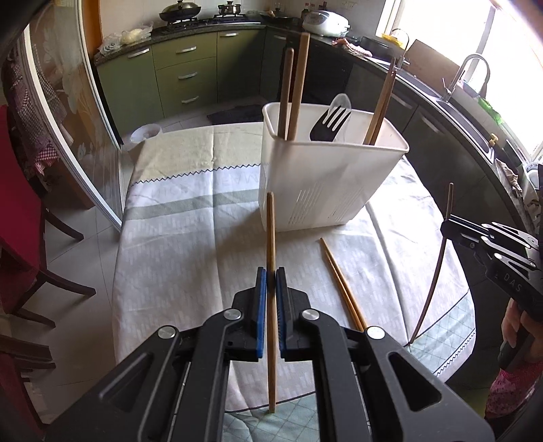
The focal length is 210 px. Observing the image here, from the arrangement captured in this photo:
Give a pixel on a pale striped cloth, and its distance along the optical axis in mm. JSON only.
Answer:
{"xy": [176, 238], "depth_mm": 264}

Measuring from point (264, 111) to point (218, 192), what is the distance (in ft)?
0.557

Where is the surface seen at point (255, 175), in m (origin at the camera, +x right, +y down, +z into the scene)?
(-0.024, -0.077, 0.334)

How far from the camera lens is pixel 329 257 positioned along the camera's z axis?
0.273 m

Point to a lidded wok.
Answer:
(179, 12)

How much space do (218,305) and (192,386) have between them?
0.642 ft

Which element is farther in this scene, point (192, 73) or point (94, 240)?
point (192, 73)

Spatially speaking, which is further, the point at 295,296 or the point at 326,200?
the point at 326,200

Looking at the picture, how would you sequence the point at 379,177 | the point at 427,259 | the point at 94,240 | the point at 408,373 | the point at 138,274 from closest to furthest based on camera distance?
1. the point at 408,373
2. the point at 379,177
3. the point at 138,274
4. the point at 427,259
5. the point at 94,240

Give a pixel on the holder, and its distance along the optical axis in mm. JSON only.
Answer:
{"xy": [315, 190], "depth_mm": 206}

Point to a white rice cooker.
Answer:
(325, 23)

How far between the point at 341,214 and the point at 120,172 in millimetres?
1504

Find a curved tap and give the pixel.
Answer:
(457, 78)

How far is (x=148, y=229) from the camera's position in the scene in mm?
265

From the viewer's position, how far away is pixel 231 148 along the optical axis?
0.361m

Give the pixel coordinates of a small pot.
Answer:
[230, 8]

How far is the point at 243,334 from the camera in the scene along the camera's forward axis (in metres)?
0.073

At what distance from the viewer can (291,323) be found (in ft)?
0.250

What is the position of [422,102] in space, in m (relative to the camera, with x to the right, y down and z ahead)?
(0.633, -0.499, 0.581)

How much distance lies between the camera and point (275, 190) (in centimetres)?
19.7

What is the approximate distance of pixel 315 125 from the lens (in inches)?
7.70

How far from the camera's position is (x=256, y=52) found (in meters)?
1.260

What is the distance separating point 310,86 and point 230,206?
1214 mm
